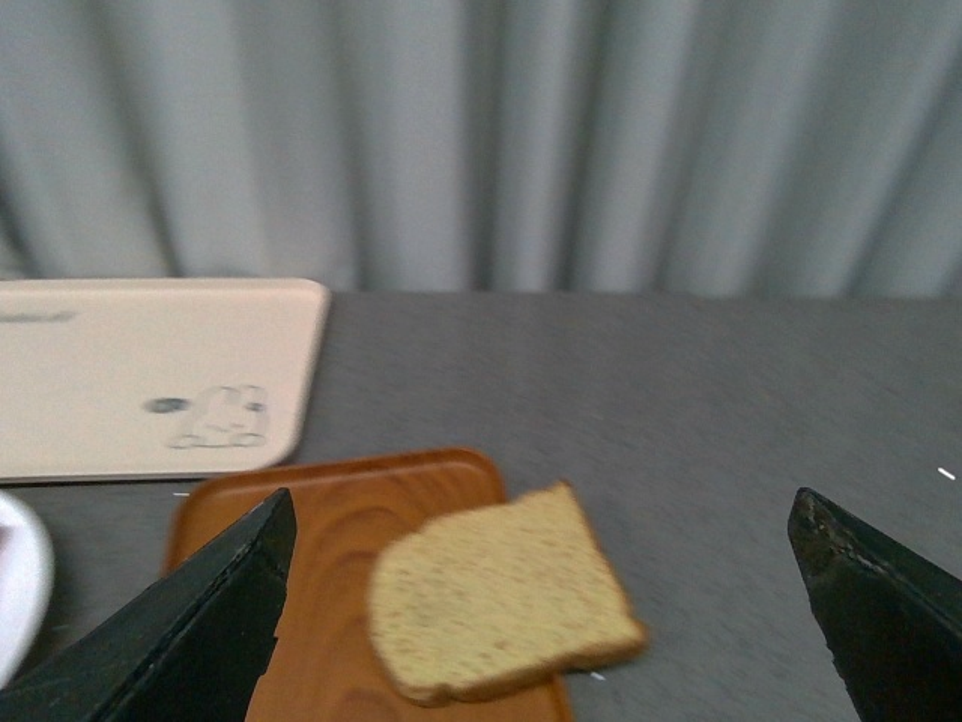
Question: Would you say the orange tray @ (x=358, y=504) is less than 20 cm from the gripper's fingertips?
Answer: no

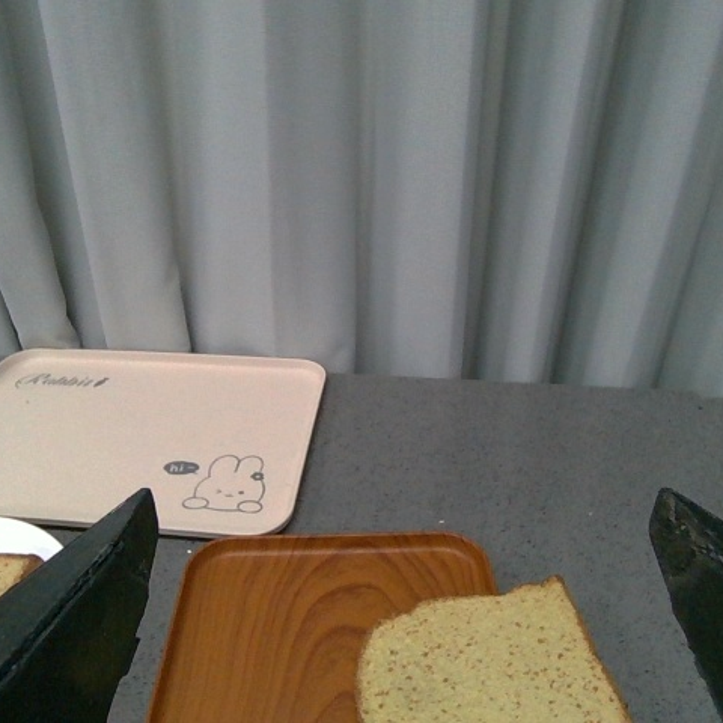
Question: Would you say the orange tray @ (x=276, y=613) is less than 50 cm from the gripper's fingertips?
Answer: yes

